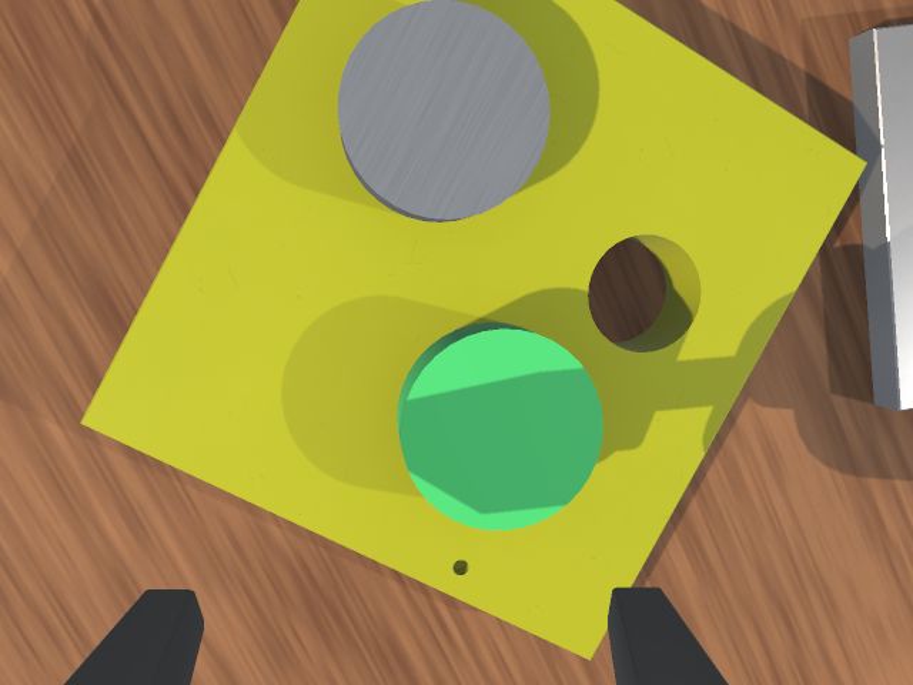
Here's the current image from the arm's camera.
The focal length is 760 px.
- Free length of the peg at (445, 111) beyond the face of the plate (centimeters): 1.6
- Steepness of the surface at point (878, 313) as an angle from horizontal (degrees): 90
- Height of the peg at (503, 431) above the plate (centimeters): 1.7
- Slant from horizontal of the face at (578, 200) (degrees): 0
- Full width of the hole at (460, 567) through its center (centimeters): 0.4
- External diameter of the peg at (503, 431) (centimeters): 4.8
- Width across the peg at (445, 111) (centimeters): 4.7
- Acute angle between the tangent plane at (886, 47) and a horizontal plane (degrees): 0
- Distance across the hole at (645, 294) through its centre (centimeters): 3.0
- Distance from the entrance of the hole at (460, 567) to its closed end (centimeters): 0.4
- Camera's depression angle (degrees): 80
